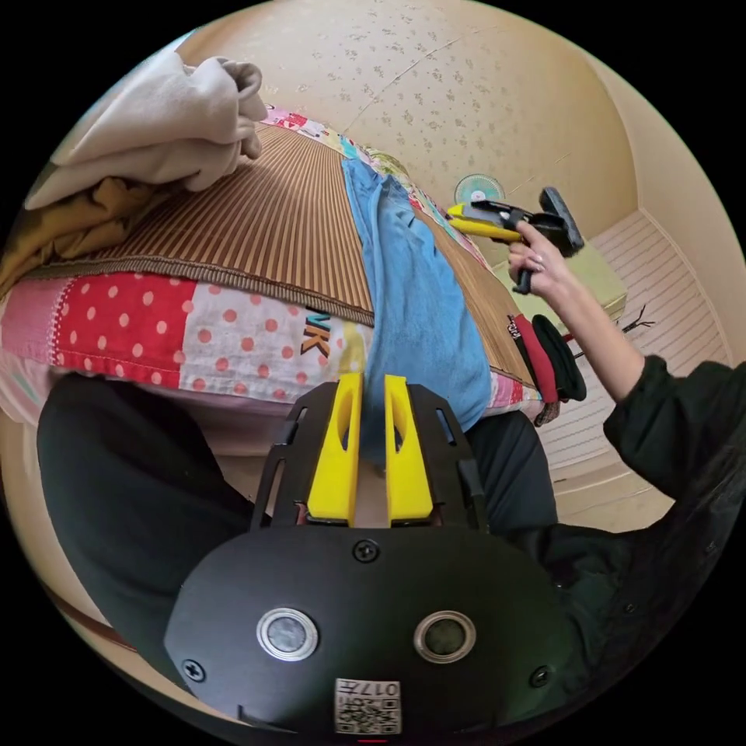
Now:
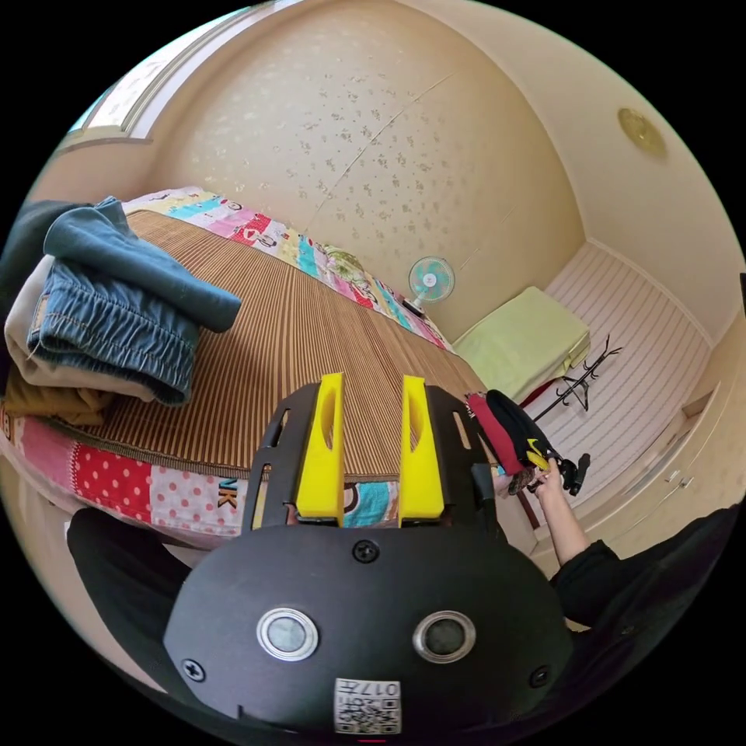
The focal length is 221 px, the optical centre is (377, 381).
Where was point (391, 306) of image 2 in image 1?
[435, 215]
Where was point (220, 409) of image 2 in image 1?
[300, 241]
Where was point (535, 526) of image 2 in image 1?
hidden
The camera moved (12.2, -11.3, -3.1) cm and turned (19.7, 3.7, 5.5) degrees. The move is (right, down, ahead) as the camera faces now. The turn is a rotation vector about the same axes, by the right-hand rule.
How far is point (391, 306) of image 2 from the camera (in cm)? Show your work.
Same point in image 1: (435, 215)
Lens distortion: too large to triangulate
Depth by eye ~ 154.7 cm
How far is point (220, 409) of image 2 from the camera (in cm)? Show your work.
Same point in image 1: (300, 241)
Lens distortion: too large to triangulate
Depth by eye ~ 28.4 cm
